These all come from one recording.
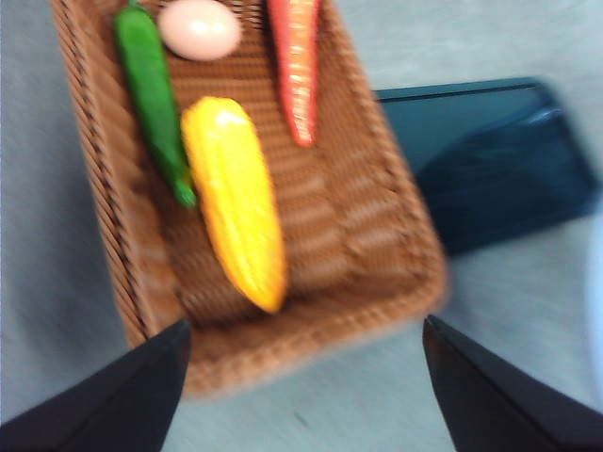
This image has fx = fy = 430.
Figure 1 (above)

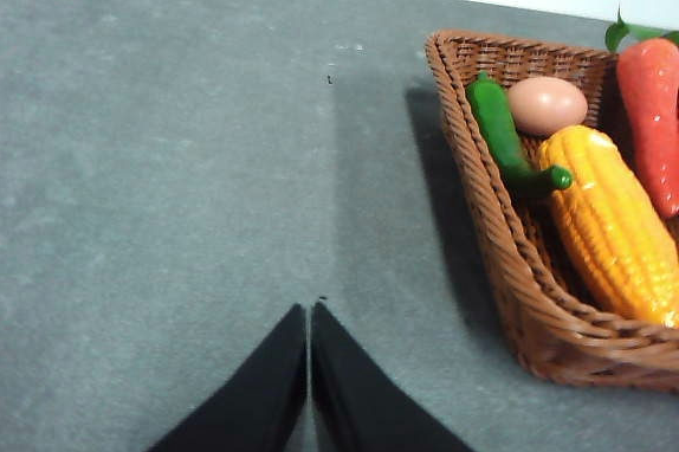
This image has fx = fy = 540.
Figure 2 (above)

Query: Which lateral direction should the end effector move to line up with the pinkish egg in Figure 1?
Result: Left
